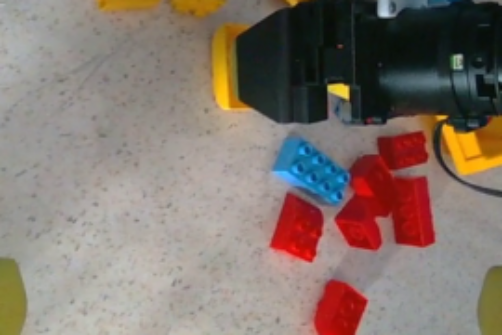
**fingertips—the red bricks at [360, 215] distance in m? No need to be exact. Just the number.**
0.35

